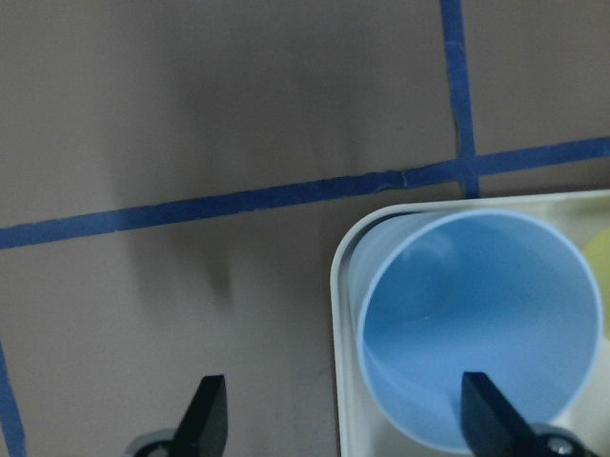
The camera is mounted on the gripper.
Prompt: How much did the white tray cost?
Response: Can't tell from the photo

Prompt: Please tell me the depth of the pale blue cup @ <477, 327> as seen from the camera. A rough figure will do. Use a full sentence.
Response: The camera is separated from the pale blue cup @ <477, 327> by 0.19 m.

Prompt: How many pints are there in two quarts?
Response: Four pints

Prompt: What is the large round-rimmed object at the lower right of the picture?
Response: A blue cup

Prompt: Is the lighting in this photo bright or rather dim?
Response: The lighting is rather dim, with soft shadows on the surface.

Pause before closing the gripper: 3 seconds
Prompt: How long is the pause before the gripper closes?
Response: 3 seconds

